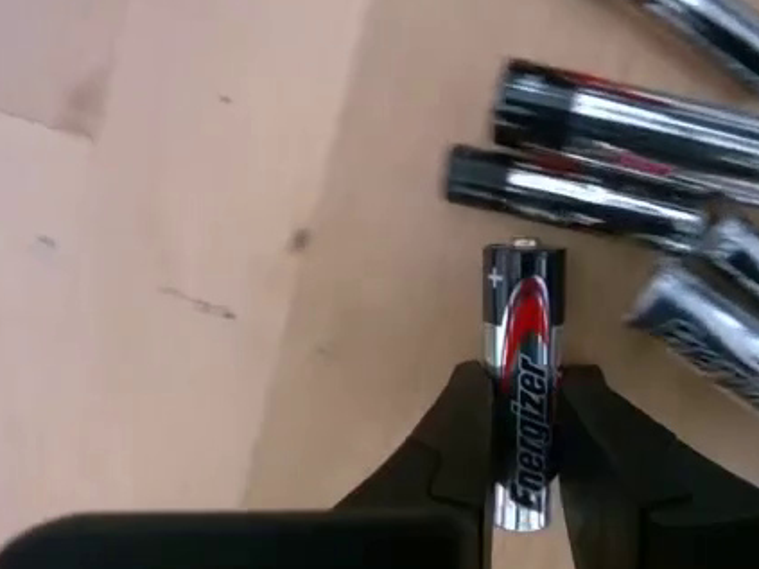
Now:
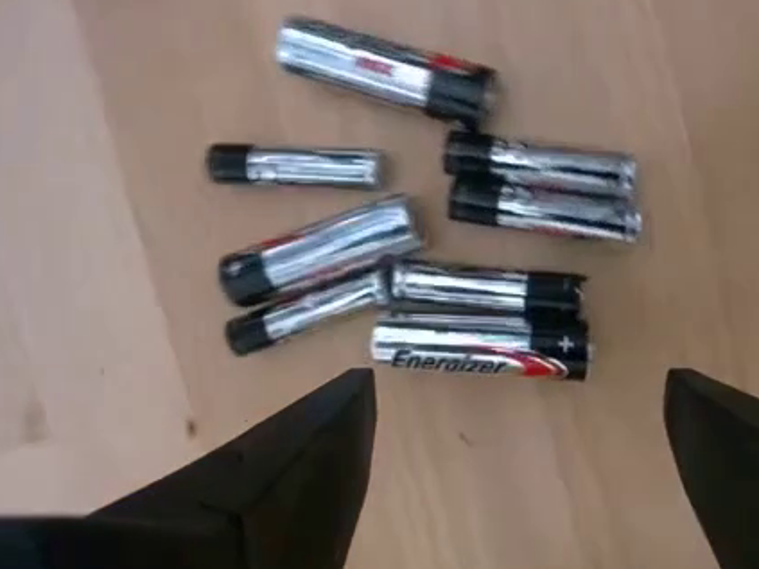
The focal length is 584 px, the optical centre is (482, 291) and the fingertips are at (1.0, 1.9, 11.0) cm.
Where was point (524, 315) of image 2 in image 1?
out of view
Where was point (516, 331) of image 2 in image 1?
out of view
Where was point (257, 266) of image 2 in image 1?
[562, 107]
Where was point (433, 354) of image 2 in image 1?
[719, 355]
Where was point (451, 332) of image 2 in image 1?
out of view
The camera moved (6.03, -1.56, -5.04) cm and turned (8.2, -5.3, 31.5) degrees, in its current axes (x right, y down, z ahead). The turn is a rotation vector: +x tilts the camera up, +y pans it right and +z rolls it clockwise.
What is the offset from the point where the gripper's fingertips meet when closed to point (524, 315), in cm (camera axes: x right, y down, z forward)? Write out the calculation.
Same point in image 1: out of view, so can't triangulate
Depth by eye: about 13.0 cm
Right of the camera = (x - centre x) * depth / focal length = (524 - 482) * 13.0 / 584 = 0.9 cm
Down from the camera = (y - centre y) * depth / focal length = (315 - 291) * 13.0 / 584 = 0.5 cm
Offset = (right, down, depth) - fingertips = (0.9, 0.5, 13.0) - (1.0, 1.9, 11.0) = (-0.1, -1.4, 2.0) cm
Between the fingers? no
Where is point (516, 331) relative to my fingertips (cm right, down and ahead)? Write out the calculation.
Same point in image 1: out of view, so can't triangulate
Depth by eye: about 12.9 cm
Right of the camera = (x - centre x) * depth / focal length = (516 - 482) * 12.9 / 584 = 0.8 cm
Down from the camera = (y - centre y) * depth / focal length = (331 - 291) * 12.9 / 584 = 0.9 cm
Offset = (right, down, depth) - fingertips = (0.8, 0.9, 12.9) - (1.0, 1.9, 11.0) = (-0.2, -1.0, 1.9) cm
Between the fingers? no
